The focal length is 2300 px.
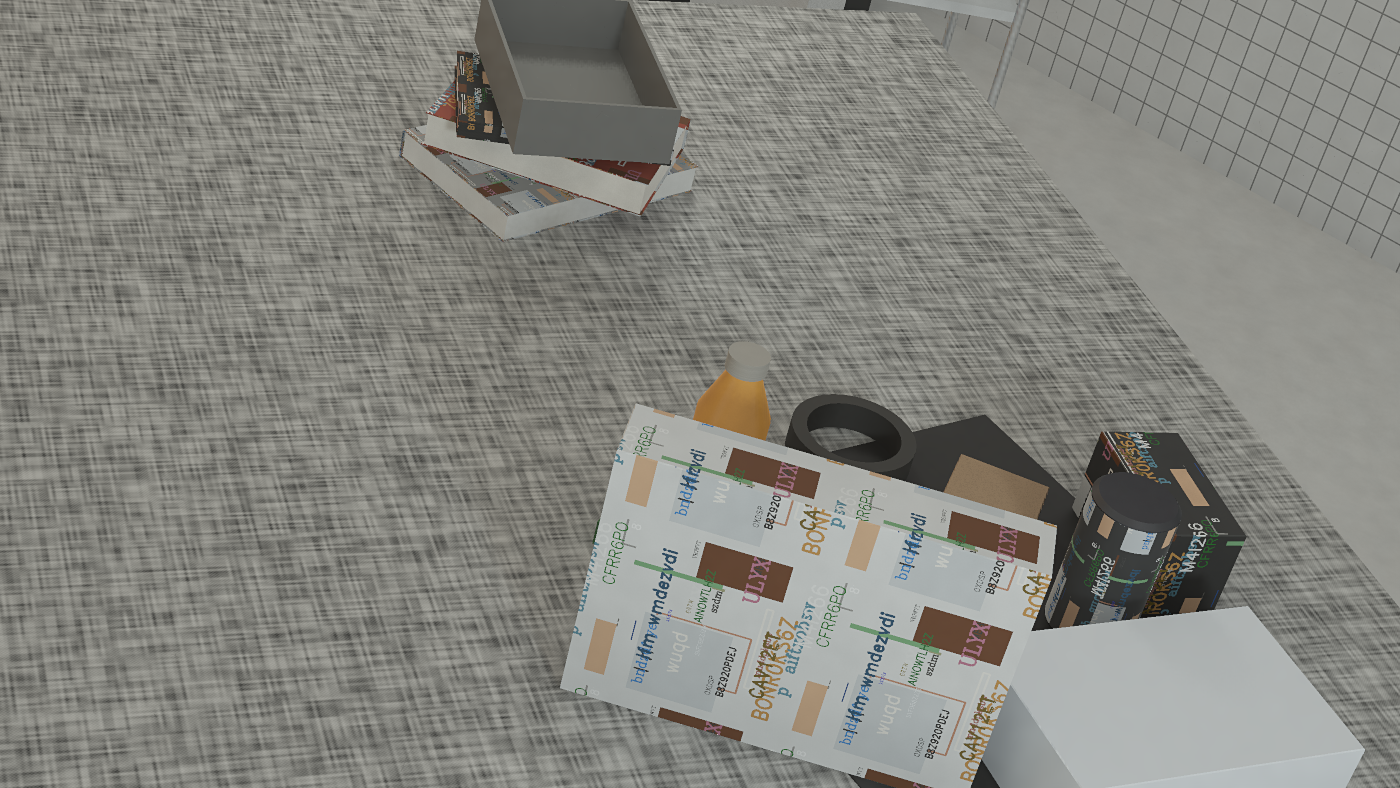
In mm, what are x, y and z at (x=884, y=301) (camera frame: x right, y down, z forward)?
(161, -81, 2012)

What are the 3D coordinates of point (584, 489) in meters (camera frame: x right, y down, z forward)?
(-0.085, 0.071, 1.702)

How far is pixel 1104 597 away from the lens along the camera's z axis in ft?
5.368

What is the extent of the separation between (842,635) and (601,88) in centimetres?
76.0

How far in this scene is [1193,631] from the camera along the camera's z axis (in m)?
1.599

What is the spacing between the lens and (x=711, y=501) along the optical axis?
4.639ft

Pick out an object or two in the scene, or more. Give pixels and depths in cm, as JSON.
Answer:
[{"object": "box", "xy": [805, 603], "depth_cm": 144.2}, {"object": "bin", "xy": [577, 69], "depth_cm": 207.5}]

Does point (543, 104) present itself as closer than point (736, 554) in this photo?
No

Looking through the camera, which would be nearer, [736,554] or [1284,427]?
[736,554]

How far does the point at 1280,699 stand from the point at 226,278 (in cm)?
86.7

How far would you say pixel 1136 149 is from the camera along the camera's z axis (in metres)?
4.119

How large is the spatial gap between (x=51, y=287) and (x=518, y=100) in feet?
1.351

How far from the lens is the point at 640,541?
144.1cm

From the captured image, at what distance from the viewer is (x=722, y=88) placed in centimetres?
227.9

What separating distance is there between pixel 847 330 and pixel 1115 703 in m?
0.534

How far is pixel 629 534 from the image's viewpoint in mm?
1439

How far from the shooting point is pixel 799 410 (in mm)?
1801
